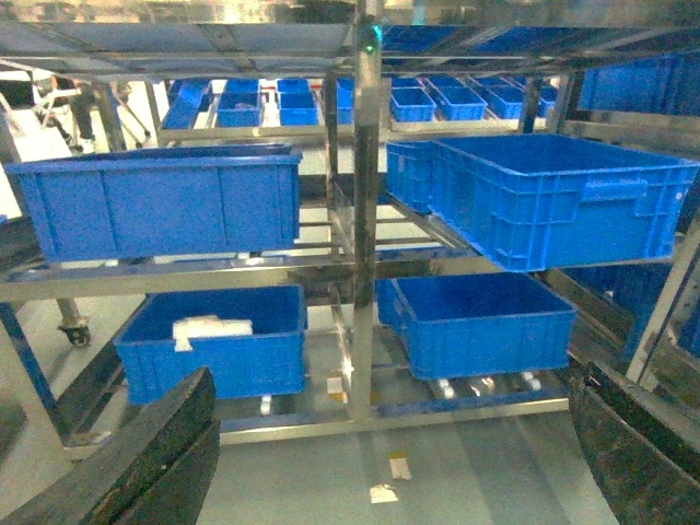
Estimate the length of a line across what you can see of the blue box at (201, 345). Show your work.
Actual size ≈ 41.2 cm
Endpoints: (118, 350), (303, 339)
Size in pixels = √((303 − 118)² + (350 − 339)²) = 185 px
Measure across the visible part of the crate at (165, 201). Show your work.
Actual size ≈ 45.4 cm
Endpoints: (29, 209), (297, 194)
Size in pixels = √((297 − 29)² + (209 − 194)²) = 268 px
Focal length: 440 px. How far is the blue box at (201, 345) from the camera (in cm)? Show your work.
Depth = focal length × actual size ÷ size in pixels = 440 × 41.2 ÷ 185 = 98.0 cm
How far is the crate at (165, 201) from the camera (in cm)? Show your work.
Depth = focal length × actual size ÷ size in pixels = 440 × 45.4 ÷ 268 = 74.5 cm
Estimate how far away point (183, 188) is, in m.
0.762
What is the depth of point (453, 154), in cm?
88.2
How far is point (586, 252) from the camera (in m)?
0.731
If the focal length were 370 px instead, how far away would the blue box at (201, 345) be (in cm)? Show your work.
Depth = focal length × actual size ÷ size in pixels = 370 × 41.2 ÷ 185 = 82.4 cm
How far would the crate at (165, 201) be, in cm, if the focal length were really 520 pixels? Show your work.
Depth = focal length × actual size ÷ size in pixels = 520 × 45.4 ÷ 268 = 88.1 cm
